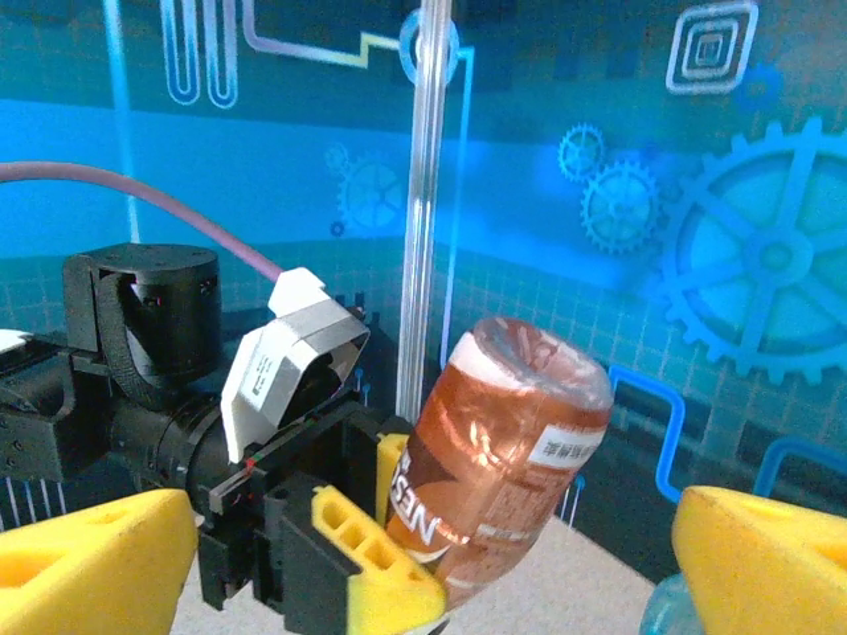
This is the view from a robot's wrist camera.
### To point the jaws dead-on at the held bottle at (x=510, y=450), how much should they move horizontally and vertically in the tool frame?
right: 2.4 cm / down: 3.3 cm

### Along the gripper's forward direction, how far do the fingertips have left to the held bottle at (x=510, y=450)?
approx. 5.7 cm

